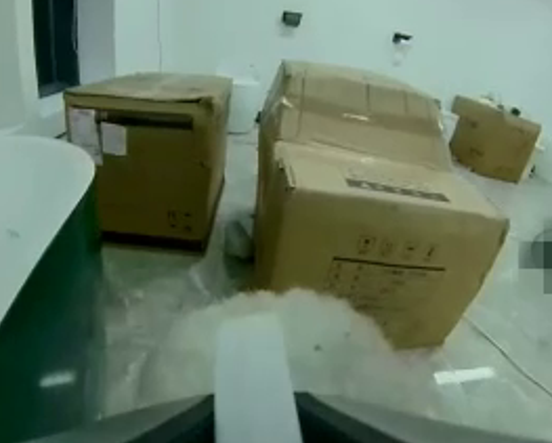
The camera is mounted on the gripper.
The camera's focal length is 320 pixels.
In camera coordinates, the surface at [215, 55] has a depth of 2.47 meters.
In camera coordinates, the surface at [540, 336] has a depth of 0.91 meters.
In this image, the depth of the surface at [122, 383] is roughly 0.60 meters.
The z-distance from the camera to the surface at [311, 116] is 0.85 meters.
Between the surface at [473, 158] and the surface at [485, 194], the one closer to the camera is the surface at [485, 194].
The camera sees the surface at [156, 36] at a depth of 1.84 meters.
